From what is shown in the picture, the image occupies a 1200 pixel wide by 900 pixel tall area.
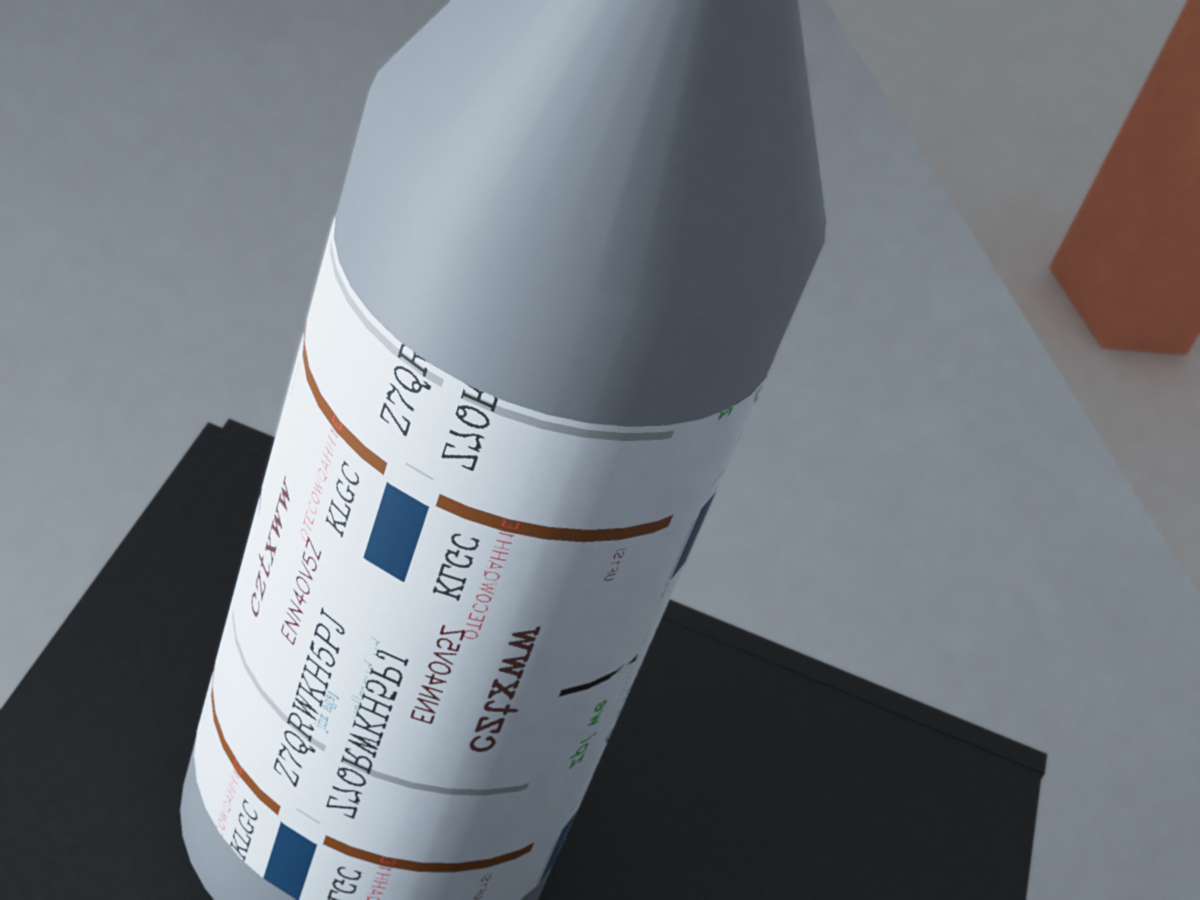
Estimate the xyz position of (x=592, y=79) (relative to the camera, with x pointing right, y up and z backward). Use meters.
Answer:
(-0.001, 0.048, -0.284)

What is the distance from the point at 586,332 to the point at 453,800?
95 millimetres

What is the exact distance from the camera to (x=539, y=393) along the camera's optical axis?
30.0 cm

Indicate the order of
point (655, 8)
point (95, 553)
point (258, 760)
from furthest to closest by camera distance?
point (95, 553) → point (258, 760) → point (655, 8)

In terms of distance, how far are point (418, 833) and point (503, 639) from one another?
0.046 m

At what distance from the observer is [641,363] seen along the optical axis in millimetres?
298

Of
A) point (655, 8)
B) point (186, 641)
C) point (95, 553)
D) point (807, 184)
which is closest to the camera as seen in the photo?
point (655, 8)

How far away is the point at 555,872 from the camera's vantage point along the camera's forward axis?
0.411 meters

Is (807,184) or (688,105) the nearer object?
(688,105)

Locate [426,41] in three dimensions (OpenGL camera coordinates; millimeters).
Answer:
(-24, 57, -303)

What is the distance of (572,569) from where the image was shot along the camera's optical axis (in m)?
0.322

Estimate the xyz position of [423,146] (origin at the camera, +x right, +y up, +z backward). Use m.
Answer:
(-0.024, 0.041, -0.294)

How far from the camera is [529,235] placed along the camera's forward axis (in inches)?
11.33

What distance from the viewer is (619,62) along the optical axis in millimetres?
283

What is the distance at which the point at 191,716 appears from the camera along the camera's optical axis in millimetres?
414

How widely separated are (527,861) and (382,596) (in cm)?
7.1

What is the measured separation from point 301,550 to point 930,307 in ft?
3.087

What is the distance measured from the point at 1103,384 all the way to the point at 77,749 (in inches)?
85.64

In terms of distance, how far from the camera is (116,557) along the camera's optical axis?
441mm

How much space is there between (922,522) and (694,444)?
782 millimetres

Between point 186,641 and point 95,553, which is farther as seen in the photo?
point 95,553

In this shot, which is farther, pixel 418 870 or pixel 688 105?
pixel 418 870

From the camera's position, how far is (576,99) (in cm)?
28.5
